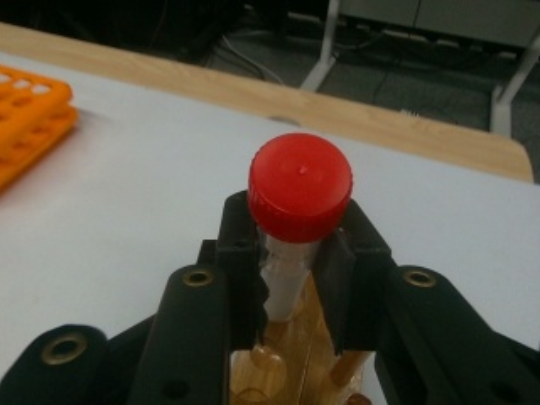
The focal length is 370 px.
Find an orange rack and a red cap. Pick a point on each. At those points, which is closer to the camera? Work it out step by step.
Orange rack: pixel (9, 113), depth ~ 29.3 cm
Red cap: pixel (299, 171), depth ~ 8.0 cm
Depths: 8.0 < 29.3
Closer to the camera: red cap
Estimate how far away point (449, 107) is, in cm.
149.9
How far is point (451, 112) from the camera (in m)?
1.475
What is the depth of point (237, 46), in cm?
182.5
